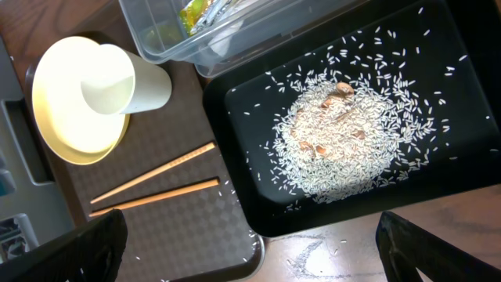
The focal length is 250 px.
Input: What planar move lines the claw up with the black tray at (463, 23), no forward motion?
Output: Right 0.20 m, up 0.07 m.
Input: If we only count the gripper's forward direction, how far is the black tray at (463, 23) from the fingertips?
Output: Around 0.19 m.
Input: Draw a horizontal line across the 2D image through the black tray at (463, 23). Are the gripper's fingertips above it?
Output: No.
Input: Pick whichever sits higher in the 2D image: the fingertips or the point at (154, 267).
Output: The fingertips.
